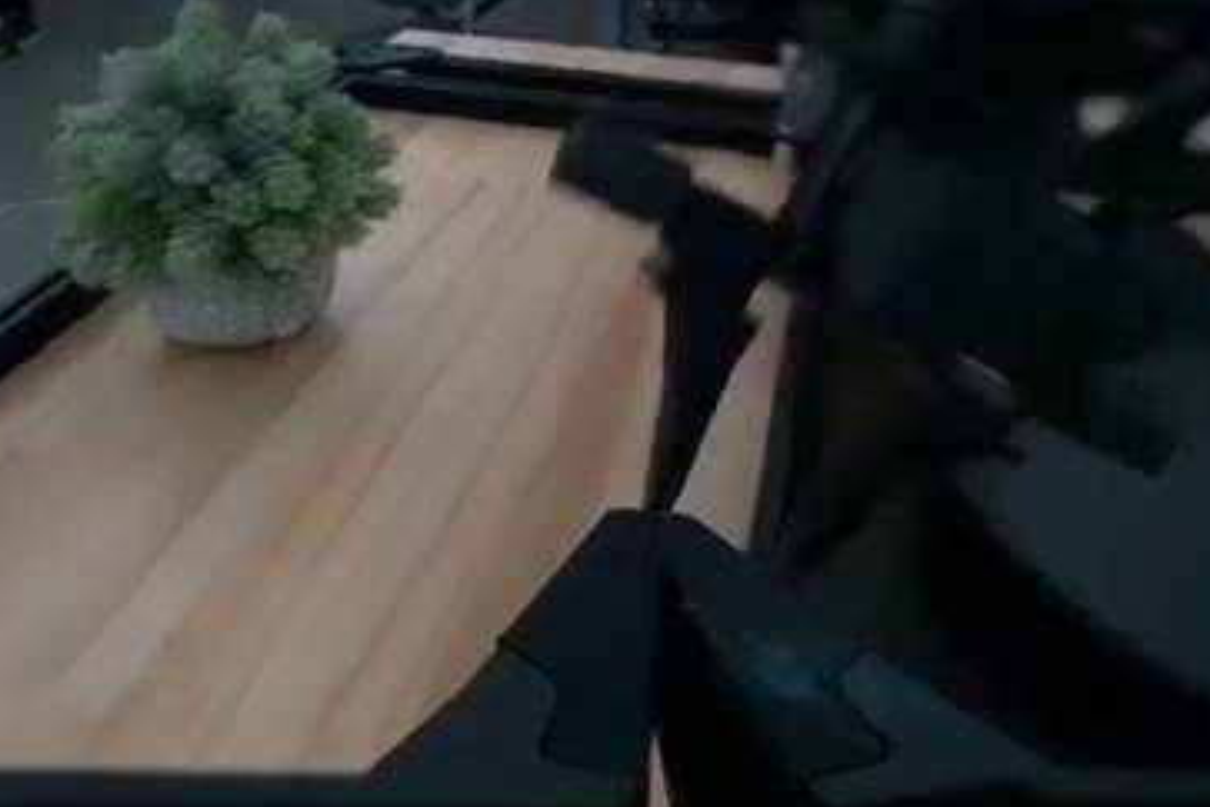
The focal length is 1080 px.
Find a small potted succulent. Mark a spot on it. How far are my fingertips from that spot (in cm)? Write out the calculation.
Where the fingertips would meet: pixel (664, 575), depth: about 11.0 cm
Small potted succulent: pixel (218, 158), depth: about 42.6 cm
Forward = object depth - fingertip depth = 42.6 - 11.0 = 31.6 cm
Right of the fingertips: about -14.7 cm
Down from the fingertips: about -10.9 cm
Total distance = sqrt(forward^2 + right^2 + down^2) = sqrt(31.6^2 + (-14.7)^2 + (-10.9)^2) = 36.5 cm
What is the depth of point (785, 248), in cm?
28.4
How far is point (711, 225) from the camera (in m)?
0.281
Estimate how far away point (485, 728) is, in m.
0.064
